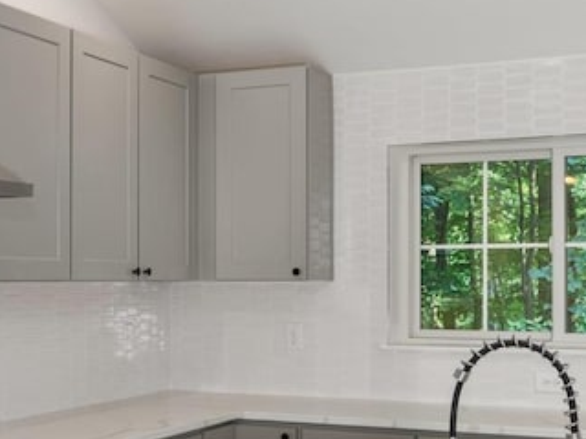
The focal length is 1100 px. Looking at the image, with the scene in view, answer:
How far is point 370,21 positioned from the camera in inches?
184

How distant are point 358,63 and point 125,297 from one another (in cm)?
149

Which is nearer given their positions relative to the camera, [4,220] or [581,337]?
[4,220]

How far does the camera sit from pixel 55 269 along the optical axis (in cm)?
388

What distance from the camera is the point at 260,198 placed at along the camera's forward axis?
485 cm

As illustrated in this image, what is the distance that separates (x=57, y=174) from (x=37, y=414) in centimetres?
101

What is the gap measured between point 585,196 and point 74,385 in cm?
231

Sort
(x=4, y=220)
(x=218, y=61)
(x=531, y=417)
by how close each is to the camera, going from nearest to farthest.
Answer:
(x=4, y=220) → (x=531, y=417) → (x=218, y=61)

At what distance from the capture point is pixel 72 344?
14.8 ft

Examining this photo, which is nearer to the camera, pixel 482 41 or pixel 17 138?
pixel 17 138

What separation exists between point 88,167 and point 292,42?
1.24 meters

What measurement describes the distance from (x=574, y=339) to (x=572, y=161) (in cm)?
76

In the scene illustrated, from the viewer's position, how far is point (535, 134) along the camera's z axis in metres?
4.76

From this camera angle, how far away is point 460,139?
4890mm

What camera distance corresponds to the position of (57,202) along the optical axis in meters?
3.91

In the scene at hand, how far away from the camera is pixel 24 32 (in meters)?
3.74

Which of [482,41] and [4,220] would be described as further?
[482,41]

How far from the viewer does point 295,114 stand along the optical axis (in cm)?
483

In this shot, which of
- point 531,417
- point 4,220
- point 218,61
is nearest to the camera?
point 4,220

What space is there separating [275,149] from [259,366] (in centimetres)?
105

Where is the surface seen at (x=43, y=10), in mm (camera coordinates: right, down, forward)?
(-1014, -852, 4420)

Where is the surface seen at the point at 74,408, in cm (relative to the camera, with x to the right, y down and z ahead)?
(-91, 79, 448)

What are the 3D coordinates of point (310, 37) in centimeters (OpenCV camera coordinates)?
(7, -79, 484)
